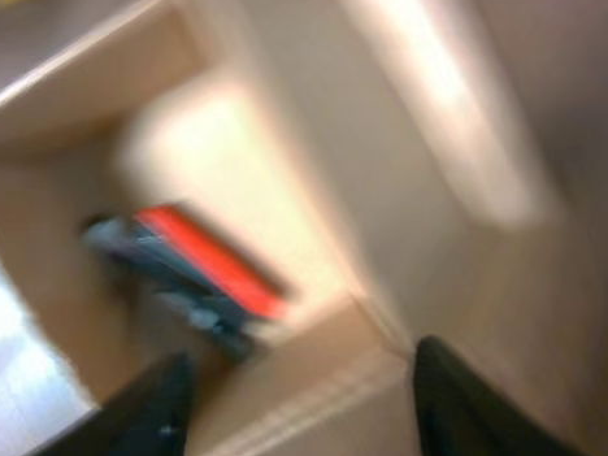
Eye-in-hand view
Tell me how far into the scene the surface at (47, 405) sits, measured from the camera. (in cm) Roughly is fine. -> 29 cm
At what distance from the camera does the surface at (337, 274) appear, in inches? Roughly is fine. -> 11 in
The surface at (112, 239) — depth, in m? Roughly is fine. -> 0.26 m
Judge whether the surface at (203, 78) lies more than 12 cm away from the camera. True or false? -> true
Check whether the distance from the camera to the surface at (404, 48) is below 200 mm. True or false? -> false
